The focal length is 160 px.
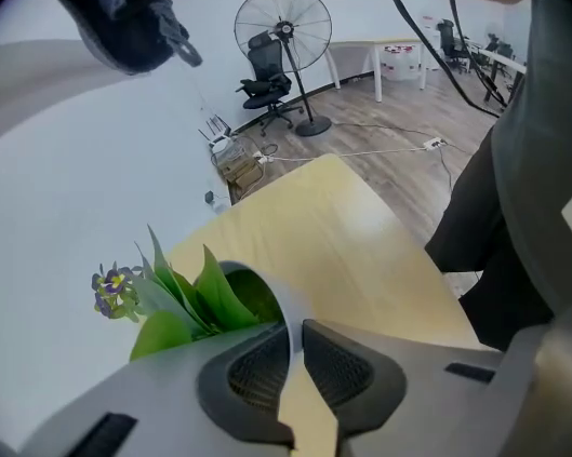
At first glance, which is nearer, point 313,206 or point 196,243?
point 313,206

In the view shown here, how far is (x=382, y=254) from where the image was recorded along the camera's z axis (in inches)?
7.92

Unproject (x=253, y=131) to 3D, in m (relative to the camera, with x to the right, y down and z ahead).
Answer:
(-0.467, -1.389, 2.148)

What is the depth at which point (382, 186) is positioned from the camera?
1033mm

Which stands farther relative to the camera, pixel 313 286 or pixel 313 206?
pixel 313 206

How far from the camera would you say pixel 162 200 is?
0.62m

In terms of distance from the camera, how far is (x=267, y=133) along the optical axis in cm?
197.6

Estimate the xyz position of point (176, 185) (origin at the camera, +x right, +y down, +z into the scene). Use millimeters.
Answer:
(-573, -235, 769)

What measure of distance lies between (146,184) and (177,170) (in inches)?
12.59

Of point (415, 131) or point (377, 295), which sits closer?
point (377, 295)

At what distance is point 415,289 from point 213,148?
1797 mm

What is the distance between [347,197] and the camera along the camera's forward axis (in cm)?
26.3

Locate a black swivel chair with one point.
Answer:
[265,75]

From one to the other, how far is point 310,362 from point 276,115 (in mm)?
2488

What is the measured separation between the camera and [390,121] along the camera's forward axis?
1335 mm

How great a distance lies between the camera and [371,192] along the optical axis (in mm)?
254

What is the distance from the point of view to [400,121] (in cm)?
129.3

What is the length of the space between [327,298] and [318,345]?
0.13 meters
